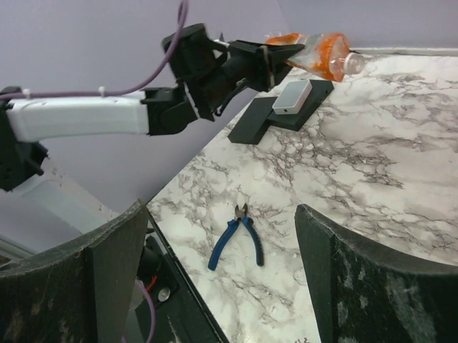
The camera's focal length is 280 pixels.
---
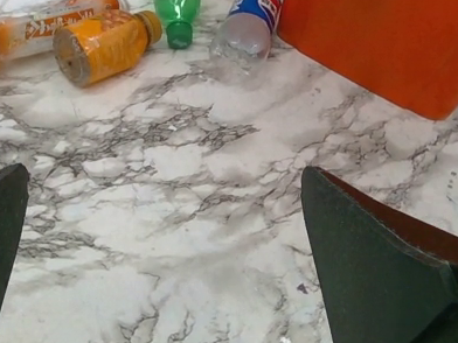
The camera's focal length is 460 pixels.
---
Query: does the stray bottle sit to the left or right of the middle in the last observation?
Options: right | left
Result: left
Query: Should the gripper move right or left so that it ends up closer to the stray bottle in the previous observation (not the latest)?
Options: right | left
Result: right
